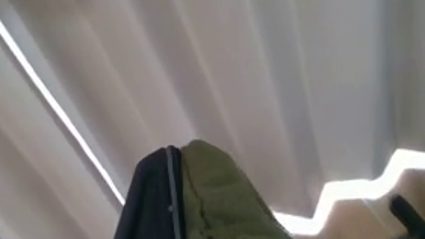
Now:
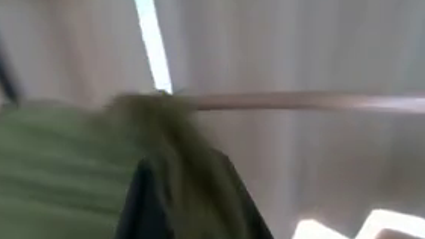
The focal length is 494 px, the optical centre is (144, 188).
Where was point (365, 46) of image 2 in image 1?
[230, 42]
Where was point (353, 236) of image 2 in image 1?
[311, 215]
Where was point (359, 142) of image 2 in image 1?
[268, 126]
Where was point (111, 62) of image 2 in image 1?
[19, 117]
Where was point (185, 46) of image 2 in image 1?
[75, 85]
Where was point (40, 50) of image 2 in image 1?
out of view
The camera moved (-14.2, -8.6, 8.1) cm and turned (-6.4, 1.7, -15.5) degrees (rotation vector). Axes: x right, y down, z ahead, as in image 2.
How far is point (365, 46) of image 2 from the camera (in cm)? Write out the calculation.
In image 1: (230, 42)
Lens distortion: small
Without the rotation = (230, 42) rotated by (6.4, -1.7, 15.5) degrees = (263, 9)
Parallax in x = 263 - 365 = -102 px
Pixels from centre = 263 - 144 = 119 px
Depth = (focal length · move right - pixels from centre · move ahead) / parallax = (494 · (-14.2) - 119 · 8.1) / (-102) = (-7014.8 - 963.9) / (-102) = -7978.7 / (-102) = 78.2 cm
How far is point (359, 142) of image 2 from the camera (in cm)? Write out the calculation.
In image 1: (268, 126)
Lens distortion: small
Without the rotation = (268, 126) rotated by (6.4, -1.7, 15.5) degrees = (274, 104)
Parallax in x = 274 - 359 = -85 px
Pixels from centre = 274 - 144 = 130 px
Depth = (focal length · move right - pixels from centre · move ahead) / parallax = (494 · (-14.2) - 130 · 8.1) / (-85) = (-7014.8 - 1053) / (-85) = -8067.8 / (-85) = 94.9 cm
